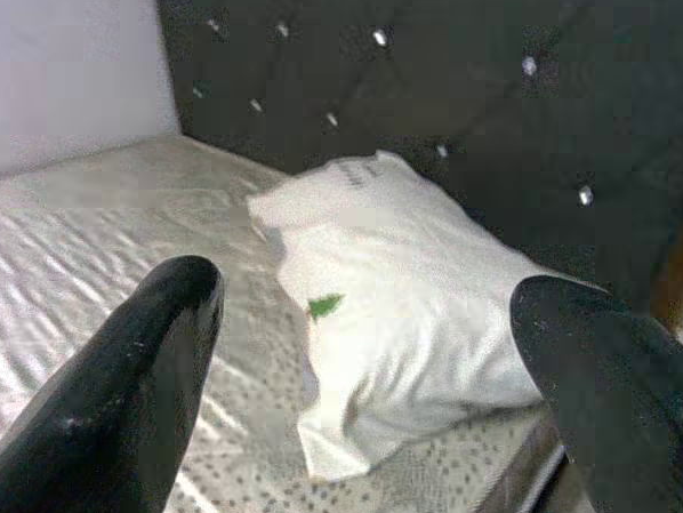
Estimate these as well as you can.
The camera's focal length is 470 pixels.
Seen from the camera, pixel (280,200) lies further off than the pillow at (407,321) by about 31.5 centimeters.
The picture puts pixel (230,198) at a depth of 109.5 centimeters.
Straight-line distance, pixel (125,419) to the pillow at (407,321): 47.2 centimeters.
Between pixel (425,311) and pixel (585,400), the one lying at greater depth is pixel (425,311).
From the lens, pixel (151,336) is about 7.1 centimeters away.
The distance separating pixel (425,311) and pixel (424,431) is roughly 13.6 centimeters.
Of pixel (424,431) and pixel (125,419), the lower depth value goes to pixel (125,419).
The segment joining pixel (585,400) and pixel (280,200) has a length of 78.2 centimeters.
